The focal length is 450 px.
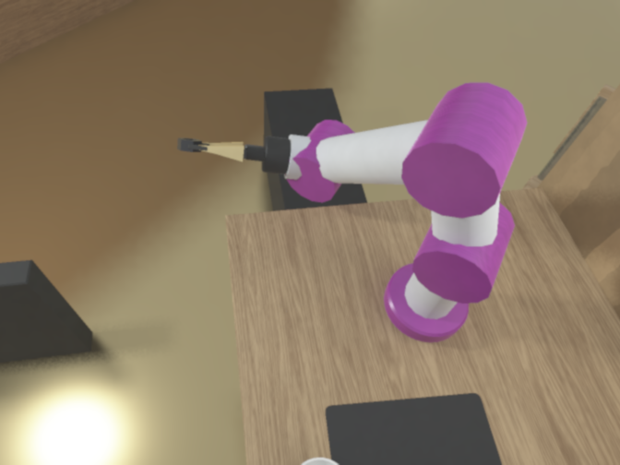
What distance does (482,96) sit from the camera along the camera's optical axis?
50.7cm

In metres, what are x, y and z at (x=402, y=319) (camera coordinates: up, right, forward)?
(-0.146, 0.155, 0.758)

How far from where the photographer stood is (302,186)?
2.816ft

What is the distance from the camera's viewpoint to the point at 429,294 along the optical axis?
708 millimetres

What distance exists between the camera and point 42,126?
7.245ft

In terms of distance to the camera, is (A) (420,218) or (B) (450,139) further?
(A) (420,218)

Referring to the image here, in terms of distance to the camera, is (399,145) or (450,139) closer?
(450,139)

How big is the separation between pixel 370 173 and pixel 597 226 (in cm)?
50.5

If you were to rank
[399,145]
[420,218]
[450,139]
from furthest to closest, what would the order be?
1. [420,218]
2. [399,145]
3. [450,139]

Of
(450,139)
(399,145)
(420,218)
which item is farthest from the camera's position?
(420,218)

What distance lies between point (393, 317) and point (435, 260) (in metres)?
0.199

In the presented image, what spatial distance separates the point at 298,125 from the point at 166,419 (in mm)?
1206

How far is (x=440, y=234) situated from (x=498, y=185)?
14.1cm

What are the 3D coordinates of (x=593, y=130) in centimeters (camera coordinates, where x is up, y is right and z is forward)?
(19.0, 52.7, 85.6)

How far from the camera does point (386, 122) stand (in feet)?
8.022

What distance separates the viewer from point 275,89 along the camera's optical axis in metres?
2.517

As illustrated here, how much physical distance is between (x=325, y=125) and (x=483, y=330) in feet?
1.536

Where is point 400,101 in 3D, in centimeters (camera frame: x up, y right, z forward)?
(73.7, 51.1, 255.0)

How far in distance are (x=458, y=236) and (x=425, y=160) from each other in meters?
0.137

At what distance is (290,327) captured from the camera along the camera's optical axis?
0.767 m

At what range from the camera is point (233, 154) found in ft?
2.608

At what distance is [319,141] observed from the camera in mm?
819
